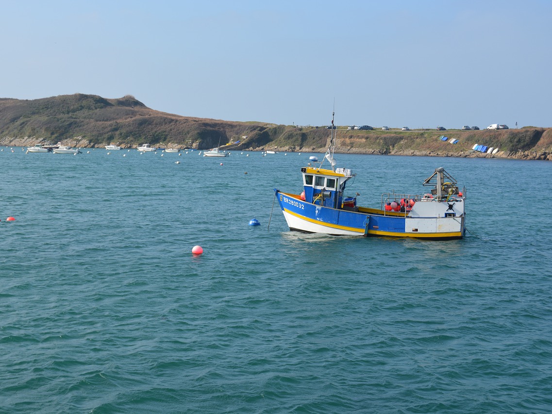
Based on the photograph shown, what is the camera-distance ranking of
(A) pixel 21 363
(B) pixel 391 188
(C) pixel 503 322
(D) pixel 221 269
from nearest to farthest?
(A) pixel 21 363
(C) pixel 503 322
(D) pixel 221 269
(B) pixel 391 188

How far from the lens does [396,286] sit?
24085 millimetres

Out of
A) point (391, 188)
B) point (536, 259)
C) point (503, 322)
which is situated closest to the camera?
point (503, 322)

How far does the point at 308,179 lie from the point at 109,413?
23.9 metres

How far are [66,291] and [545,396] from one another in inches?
676

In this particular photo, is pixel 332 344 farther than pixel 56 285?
No

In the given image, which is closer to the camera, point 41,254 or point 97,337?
point 97,337

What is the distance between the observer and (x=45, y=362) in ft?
48.2

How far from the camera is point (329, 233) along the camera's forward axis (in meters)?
34.5

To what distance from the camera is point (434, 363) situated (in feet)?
51.8

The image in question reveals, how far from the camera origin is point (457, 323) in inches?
765

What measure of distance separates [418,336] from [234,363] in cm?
666

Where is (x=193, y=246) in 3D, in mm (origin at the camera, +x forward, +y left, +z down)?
(30461, 4809, 2292)

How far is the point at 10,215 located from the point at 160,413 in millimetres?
31493

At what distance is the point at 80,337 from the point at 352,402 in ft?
28.9

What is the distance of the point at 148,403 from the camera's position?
12.8 meters

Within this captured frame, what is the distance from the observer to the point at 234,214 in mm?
44119

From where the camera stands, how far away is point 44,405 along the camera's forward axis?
12.5 metres

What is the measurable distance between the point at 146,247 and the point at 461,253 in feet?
60.6

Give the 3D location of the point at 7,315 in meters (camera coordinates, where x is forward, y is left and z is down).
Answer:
(18.21, 9.44, 3.80)

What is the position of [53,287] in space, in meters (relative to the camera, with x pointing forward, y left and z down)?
(21.45, 9.18, 3.33)

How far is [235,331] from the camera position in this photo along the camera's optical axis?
57.8 ft

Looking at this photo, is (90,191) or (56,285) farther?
(90,191)
